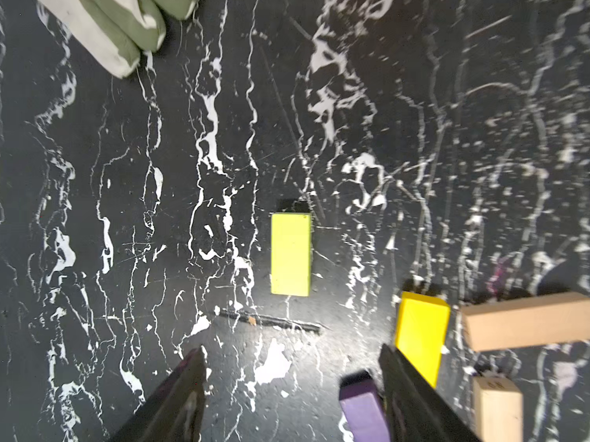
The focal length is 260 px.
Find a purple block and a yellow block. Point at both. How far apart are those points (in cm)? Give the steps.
Purple block: pixel (358, 395), depth ≈ 20.3 cm
Yellow block: pixel (290, 225), depth ≈ 20.1 cm
Difference in the image plane ≈ 13.3 cm
Depth difference = 20.3 - 20.1 = 0.2 cm
Total distance = √(difference in the image plane² + depth difference²) = √(13.3² + 0.2²) = 13.3 cm
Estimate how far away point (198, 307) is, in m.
0.241
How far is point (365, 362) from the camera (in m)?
0.215
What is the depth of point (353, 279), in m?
0.211
